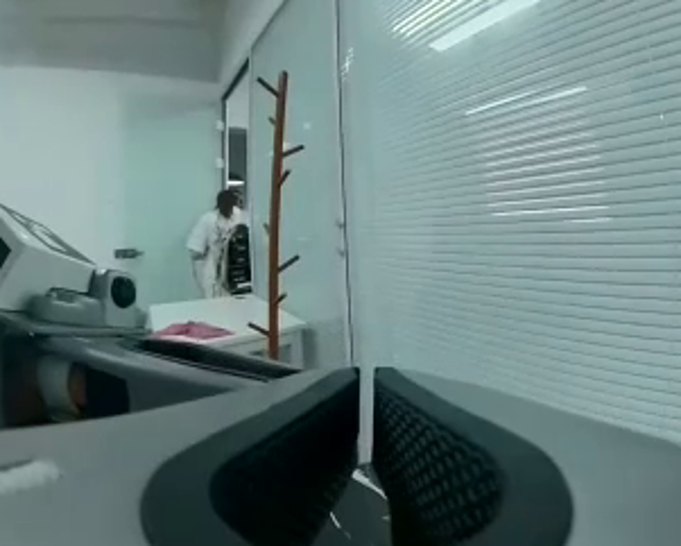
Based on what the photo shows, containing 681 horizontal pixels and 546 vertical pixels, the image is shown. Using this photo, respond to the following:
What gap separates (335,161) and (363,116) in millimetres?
229

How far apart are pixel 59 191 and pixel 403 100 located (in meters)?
3.341

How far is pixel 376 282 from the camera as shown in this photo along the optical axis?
115.4cm

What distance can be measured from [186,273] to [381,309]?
2.786m

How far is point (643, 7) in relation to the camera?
35.3 cm

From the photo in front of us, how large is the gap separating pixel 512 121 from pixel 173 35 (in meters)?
3.811

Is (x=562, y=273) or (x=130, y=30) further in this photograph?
(x=130, y=30)

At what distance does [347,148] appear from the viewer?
1198 millimetres

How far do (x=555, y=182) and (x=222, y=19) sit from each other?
3.265m

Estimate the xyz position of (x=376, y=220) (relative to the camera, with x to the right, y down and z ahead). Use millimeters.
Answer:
(118, -170, 1111)

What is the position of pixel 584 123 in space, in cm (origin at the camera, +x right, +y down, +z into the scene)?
(47.1, -27.5, 51.7)

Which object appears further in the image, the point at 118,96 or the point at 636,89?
the point at 118,96

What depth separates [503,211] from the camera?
2.331 feet

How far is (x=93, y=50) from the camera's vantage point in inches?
102.12

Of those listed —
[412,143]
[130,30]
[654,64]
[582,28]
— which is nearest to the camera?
[654,64]

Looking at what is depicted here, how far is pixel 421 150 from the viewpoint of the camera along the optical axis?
89.4 cm

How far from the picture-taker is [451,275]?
0.869m

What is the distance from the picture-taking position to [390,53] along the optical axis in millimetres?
939

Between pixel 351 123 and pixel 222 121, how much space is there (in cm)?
273.5

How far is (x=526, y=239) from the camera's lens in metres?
0.675

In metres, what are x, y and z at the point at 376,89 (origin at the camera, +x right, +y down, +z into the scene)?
(0.113, -0.605, 1.020)

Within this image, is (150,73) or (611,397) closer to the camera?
(611,397)

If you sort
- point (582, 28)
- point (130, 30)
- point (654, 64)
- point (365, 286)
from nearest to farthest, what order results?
1. point (654, 64)
2. point (582, 28)
3. point (365, 286)
4. point (130, 30)
